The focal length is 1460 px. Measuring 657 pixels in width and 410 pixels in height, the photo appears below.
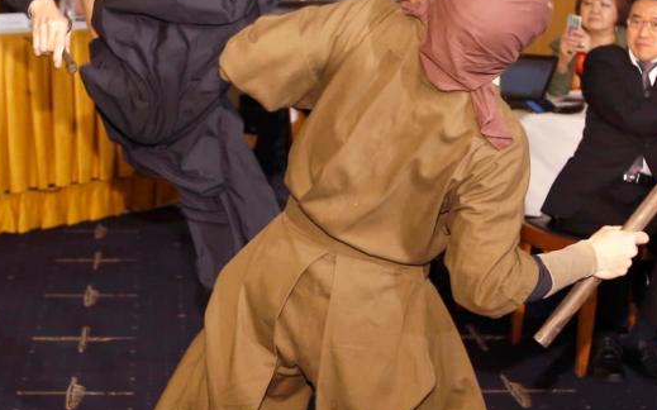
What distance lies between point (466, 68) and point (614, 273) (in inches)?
17.4

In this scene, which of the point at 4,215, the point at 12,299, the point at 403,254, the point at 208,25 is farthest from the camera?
the point at 4,215

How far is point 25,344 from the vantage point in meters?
4.79

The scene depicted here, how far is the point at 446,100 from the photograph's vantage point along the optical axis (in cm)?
222

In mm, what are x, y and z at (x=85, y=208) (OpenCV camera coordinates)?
(-1103, 14, 6603)

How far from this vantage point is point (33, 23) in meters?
2.82

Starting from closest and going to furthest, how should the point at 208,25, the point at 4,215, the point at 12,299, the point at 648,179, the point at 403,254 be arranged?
1. the point at 403,254
2. the point at 208,25
3. the point at 648,179
4. the point at 12,299
5. the point at 4,215

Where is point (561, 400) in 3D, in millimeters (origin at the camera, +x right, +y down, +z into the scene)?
(696, 585, 4352)

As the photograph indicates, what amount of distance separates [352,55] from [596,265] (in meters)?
0.52

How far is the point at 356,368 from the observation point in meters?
2.40

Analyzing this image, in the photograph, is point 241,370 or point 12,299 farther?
point 12,299

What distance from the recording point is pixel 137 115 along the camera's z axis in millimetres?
3007

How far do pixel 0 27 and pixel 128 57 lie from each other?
336cm

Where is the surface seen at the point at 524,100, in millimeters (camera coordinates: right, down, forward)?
(725, -386, 5382)

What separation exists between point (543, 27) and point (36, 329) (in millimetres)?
3149

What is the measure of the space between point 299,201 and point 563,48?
3.23m

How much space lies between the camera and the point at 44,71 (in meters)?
6.26

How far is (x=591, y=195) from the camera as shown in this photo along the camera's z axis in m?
4.48

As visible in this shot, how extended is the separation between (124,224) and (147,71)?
3.71 meters

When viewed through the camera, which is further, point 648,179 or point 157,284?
point 157,284

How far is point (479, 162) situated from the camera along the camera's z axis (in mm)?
2225

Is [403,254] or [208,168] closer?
[403,254]

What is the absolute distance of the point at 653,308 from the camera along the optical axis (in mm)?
4533
